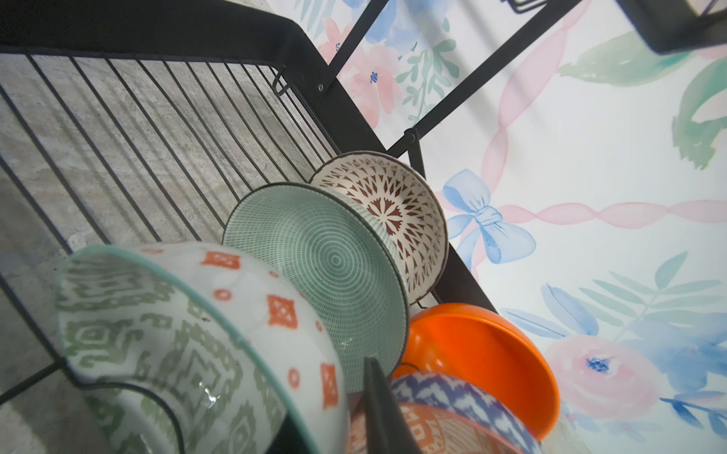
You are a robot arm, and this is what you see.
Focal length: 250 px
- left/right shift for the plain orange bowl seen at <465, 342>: 10 cm right
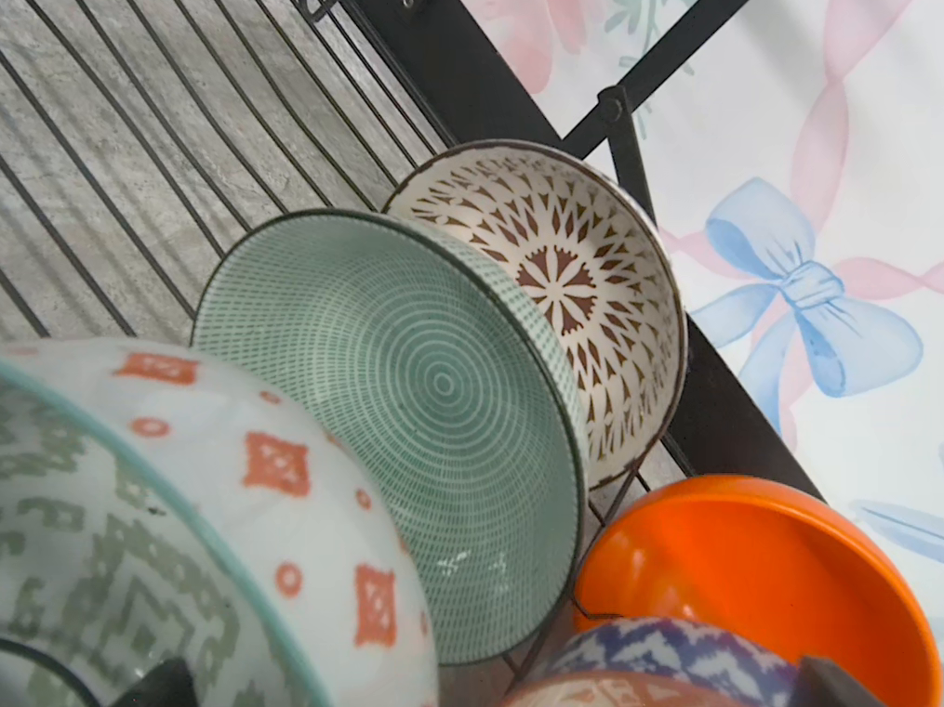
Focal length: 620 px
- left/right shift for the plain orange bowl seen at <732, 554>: 9 cm right
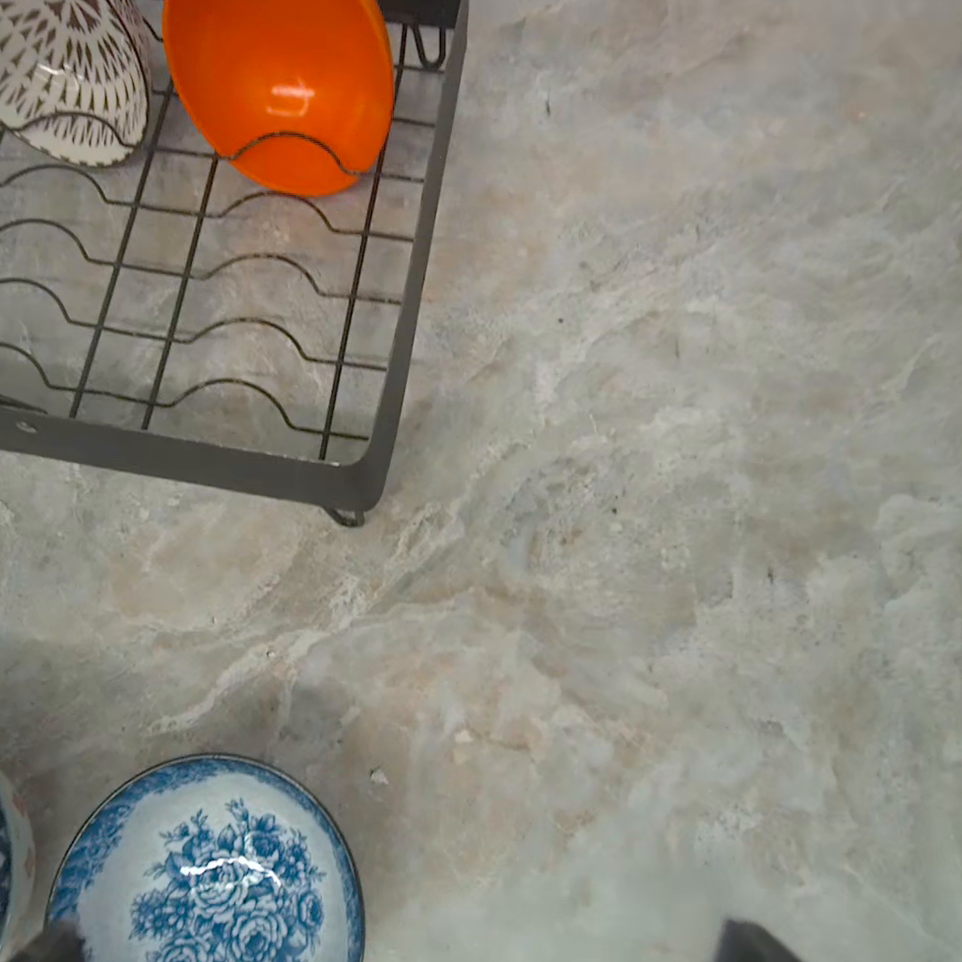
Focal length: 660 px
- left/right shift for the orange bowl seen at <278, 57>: 6 cm left
